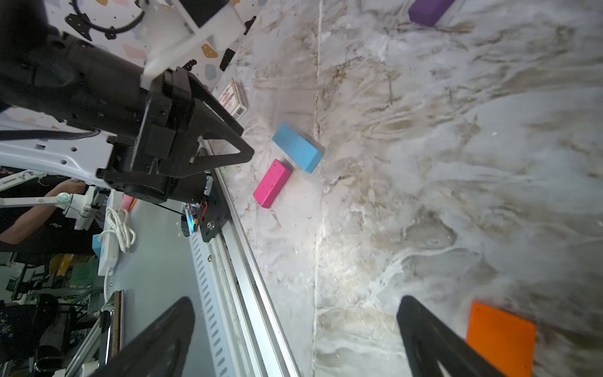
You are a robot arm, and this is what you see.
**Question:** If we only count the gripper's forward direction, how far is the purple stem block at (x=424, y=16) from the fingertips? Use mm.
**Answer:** 202 millimetres

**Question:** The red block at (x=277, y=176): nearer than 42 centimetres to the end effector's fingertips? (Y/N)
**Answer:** Y

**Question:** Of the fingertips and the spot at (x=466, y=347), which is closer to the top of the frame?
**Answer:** the fingertips

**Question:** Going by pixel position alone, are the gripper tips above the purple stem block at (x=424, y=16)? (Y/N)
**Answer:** N

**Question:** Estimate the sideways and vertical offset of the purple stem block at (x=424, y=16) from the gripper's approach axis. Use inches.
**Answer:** right 5.0 inches, then up 5.4 inches

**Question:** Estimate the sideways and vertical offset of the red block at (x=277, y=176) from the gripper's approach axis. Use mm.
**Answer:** left 28 millimetres, then down 26 millimetres

